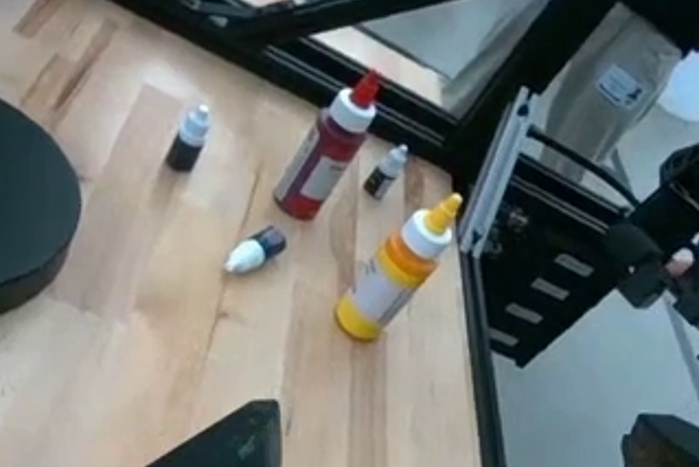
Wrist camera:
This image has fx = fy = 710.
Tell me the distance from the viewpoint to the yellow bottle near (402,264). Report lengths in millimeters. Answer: It's roughly 424 mm from the lens.
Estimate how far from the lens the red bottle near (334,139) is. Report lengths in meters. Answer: 0.465 m from the camera.
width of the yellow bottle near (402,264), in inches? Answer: Maybe 1.3 in.
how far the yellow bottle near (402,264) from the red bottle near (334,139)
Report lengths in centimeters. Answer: Roughly 10.4 cm.
